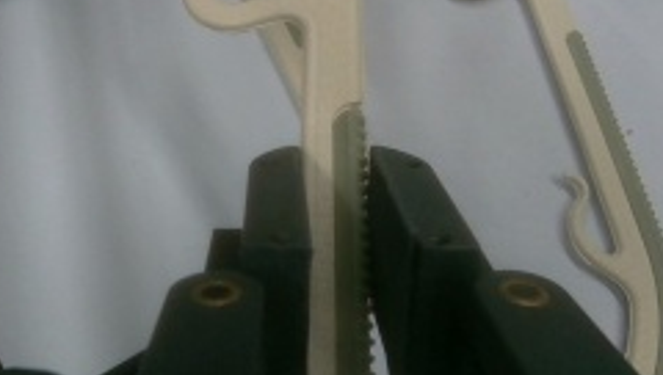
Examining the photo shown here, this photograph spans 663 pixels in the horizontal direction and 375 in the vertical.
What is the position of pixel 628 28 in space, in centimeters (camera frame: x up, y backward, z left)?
(5.0, -19.4, -9.3)

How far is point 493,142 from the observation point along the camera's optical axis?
0.581ft

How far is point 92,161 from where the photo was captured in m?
0.160

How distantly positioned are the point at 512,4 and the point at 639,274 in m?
0.087

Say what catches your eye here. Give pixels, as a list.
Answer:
- hanger (335, 166)

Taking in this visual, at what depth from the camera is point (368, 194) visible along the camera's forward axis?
93mm

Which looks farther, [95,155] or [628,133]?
[628,133]

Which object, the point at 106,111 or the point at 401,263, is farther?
the point at 106,111

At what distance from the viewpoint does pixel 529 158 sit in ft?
0.582

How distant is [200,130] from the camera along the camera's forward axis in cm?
16.7

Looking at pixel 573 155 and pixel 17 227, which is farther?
pixel 573 155

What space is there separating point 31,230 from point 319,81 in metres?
0.098

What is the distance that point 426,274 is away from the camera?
0.232 feet

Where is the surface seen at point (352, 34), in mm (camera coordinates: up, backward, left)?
(27, -104, -3)

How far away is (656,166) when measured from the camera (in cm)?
18.2

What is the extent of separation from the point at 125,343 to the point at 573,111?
141 millimetres

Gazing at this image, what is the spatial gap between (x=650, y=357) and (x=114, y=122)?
0.509 feet

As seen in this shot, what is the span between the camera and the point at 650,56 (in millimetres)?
192
